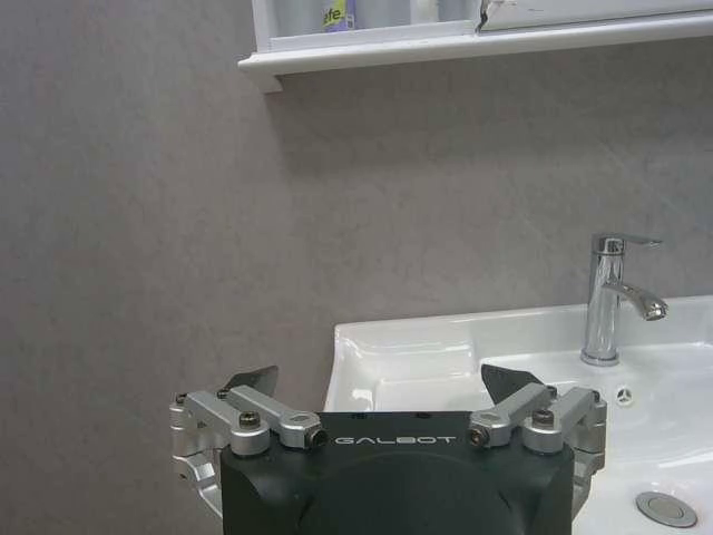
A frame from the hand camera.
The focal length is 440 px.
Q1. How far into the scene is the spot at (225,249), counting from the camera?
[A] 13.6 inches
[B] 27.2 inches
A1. B

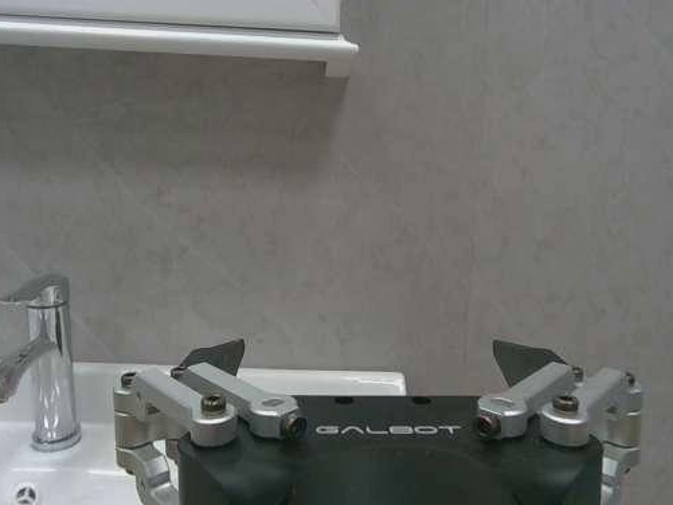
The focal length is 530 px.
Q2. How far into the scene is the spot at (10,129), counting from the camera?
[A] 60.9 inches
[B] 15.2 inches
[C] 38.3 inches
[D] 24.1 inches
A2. D

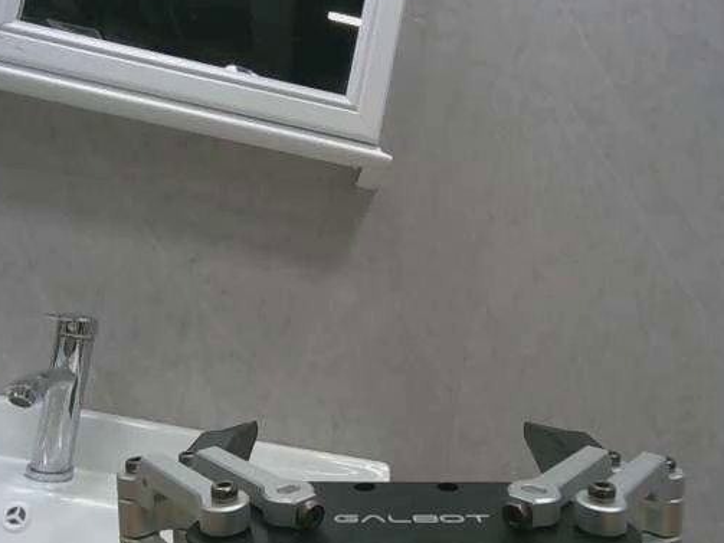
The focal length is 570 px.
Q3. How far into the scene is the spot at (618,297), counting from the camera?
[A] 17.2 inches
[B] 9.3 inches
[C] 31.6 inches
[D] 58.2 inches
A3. C

